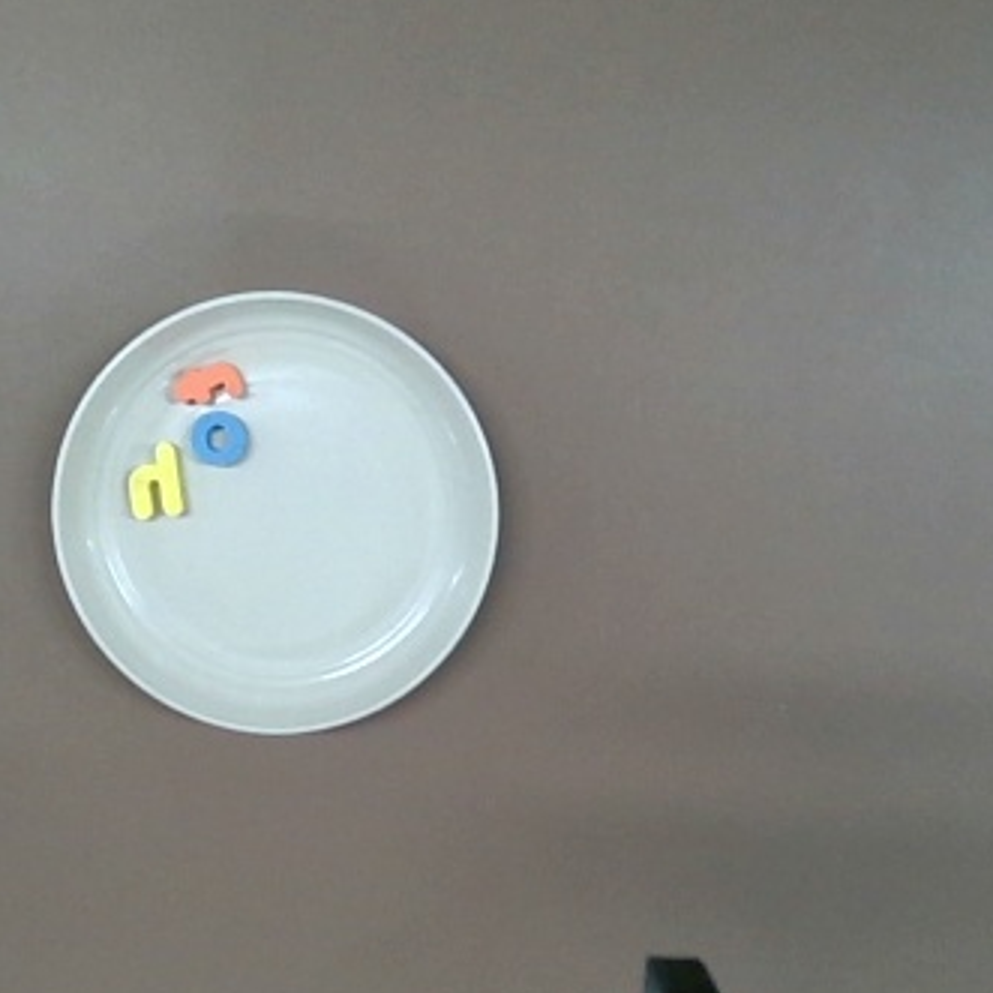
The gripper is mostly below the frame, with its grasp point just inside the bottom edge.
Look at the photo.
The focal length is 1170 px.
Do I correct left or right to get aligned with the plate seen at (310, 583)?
left
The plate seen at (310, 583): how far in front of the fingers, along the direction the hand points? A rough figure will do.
About 15 in.
